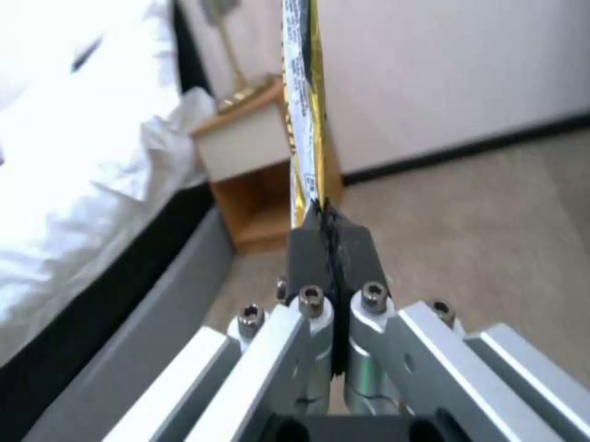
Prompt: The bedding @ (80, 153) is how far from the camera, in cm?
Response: Around 83.3 centimetres.

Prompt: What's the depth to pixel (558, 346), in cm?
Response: Depth: 56.0 centimetres.

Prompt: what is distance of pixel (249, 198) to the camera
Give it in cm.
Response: It's 135.5 centimetres away.

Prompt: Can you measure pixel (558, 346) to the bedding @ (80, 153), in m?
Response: My estimate is 1.164 metres.

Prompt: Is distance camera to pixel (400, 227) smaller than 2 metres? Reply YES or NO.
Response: YES

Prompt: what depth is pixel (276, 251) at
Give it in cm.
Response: Depth: 121.1 centimetres.

